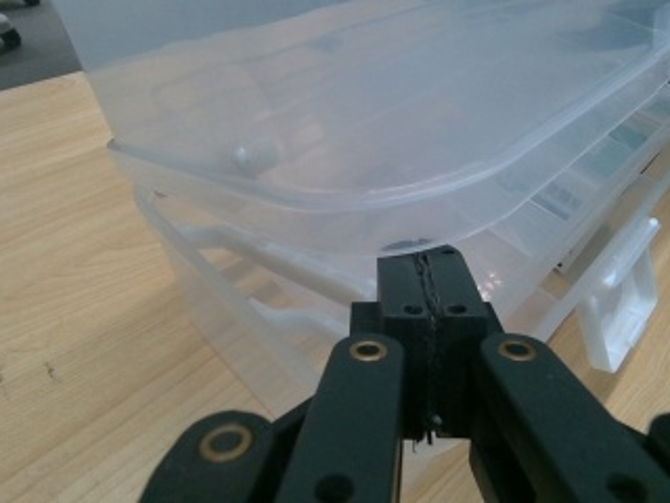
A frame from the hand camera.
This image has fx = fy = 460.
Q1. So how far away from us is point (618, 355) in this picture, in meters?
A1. 0.221 meters

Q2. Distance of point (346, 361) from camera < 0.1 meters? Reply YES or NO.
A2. YES

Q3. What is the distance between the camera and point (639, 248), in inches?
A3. 8.3 inches

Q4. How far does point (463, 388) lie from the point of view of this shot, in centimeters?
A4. 7.9 centimeters

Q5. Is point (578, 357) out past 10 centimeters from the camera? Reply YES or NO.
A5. YES

